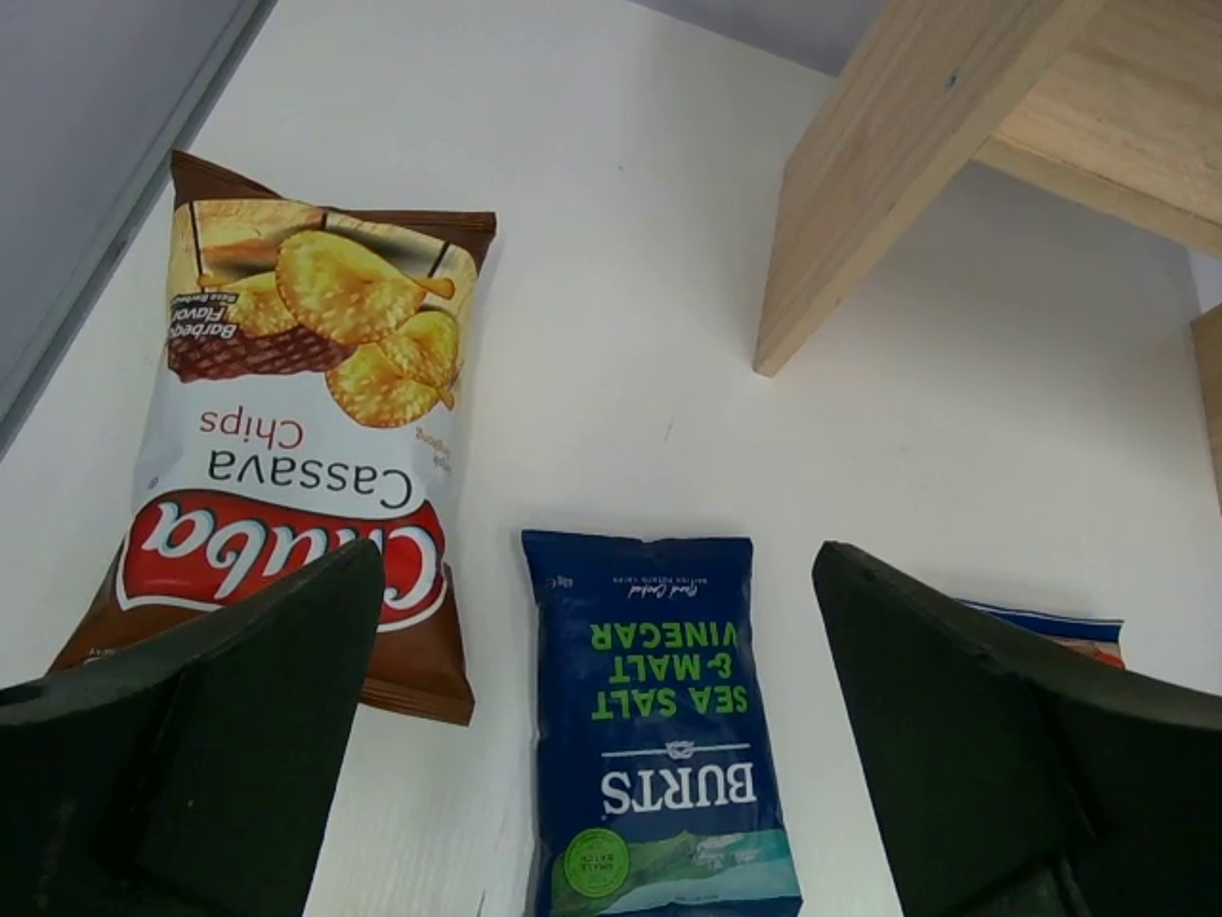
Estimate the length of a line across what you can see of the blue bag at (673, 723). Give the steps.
Actual span ≈ 11.7 cm
Endpoints: (538, 728), (765, 720)
Span in the image = √((765 − 538)² + (728 − 720)²) = 227 px
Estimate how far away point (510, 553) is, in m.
0.412
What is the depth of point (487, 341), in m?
0.461
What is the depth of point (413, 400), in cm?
35.9
